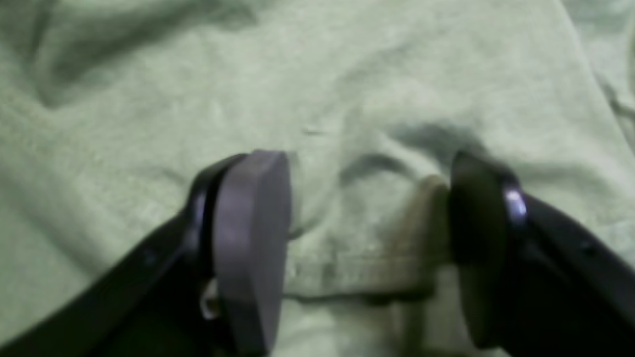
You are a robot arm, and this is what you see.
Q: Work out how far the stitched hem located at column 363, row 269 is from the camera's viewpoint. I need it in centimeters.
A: 10.8 cm
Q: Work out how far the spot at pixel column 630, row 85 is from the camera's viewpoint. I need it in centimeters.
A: 12.1 cm
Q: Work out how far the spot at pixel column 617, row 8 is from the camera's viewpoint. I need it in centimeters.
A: 12.5 cm
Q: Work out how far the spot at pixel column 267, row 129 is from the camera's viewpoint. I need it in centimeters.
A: 12.1 cm
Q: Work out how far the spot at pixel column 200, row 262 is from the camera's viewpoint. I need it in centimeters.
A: 8.4 cm
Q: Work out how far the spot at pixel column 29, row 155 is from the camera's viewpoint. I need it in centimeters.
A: 12.2 cm
